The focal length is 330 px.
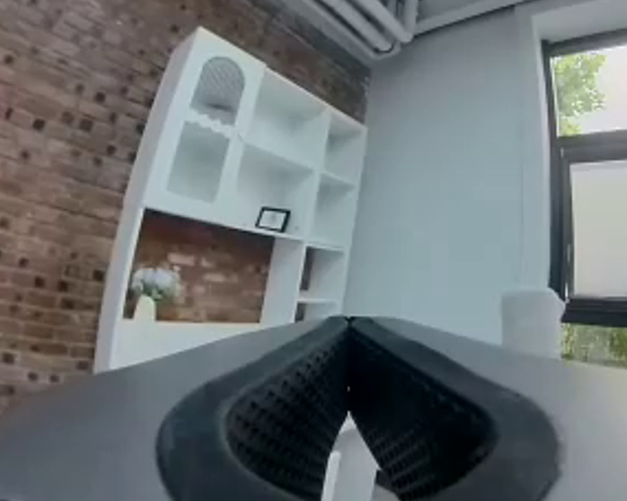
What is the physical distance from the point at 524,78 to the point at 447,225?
85.8 cm

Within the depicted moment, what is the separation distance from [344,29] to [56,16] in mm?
1467

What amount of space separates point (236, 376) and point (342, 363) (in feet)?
0.134

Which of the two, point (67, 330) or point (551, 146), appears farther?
point (551, 146)

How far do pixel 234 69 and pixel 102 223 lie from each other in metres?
0.753

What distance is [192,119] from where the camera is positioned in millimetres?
1001

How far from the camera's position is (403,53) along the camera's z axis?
1849 mm

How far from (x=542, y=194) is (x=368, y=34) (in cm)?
128.8

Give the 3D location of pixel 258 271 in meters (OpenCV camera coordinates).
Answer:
(-0.265, 0.105, 1.647)

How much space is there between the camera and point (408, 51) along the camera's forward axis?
5.976ft

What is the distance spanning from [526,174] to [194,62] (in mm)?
1465

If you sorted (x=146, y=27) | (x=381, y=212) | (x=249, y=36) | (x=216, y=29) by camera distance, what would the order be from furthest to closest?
(x=381, y=212) > (x=249, y=36) > (x=216, y=29) > (x=146, y=27)

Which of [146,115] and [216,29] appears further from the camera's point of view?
[216,29]

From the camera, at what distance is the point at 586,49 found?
4.173 feet

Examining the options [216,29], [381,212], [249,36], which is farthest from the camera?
[381,212]

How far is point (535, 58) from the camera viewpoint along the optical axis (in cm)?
125.3

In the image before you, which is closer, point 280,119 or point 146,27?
point 146,27

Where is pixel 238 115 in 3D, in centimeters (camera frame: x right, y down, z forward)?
(-27.8, -47.3, 111.3)

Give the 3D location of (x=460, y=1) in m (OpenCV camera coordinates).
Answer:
(0.860, -1.410, 1.437)

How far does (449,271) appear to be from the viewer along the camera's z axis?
156.0cm

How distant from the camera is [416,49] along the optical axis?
5.837 feet

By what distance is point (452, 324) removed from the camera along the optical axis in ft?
5.018

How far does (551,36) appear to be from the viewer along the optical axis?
1354 millimetres
